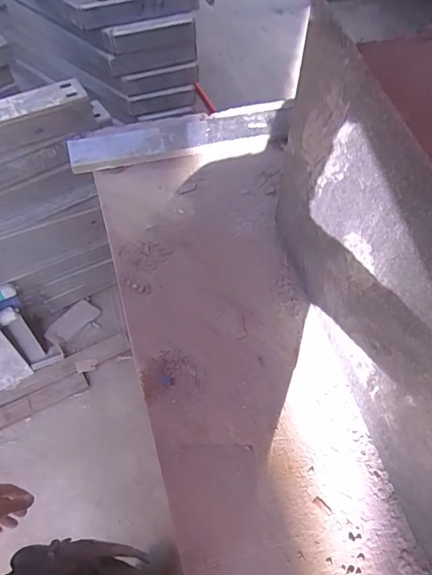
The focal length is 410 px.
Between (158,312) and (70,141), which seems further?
(70,141)

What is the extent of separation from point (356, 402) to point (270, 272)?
352mm

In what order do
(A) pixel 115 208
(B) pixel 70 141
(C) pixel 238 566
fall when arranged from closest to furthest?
(C) pixel 238 566
(A) pixel 115 208
(B) pixel 70 141

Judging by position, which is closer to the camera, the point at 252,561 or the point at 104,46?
the point at 252,561

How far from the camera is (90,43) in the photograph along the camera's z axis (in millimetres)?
2113

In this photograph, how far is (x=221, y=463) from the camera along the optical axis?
0.71 metres

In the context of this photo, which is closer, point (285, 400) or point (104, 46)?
point (285, 400)

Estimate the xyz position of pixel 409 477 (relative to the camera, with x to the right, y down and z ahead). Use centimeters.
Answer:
(32.1, 31.3, 60.6)

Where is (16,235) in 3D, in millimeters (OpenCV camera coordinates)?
(-667, -141, 1525)

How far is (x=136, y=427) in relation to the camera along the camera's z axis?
1504mm

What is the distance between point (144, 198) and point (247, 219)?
10.19 inches

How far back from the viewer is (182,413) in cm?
76.8

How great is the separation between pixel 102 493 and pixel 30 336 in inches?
25.05

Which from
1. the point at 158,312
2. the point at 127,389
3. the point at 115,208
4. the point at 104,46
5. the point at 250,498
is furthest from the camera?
the point at 104,46

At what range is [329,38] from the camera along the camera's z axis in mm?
689

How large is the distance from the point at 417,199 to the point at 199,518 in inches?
23.17

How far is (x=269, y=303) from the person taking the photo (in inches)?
36.23

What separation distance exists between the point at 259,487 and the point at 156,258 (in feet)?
1.86

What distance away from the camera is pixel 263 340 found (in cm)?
86.6

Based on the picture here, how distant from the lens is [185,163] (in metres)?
1.17

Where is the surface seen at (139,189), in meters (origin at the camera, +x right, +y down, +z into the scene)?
(-0.182, -0.214, 1.129)

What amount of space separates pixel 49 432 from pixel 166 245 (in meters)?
0.95

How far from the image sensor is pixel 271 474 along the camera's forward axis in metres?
0.69
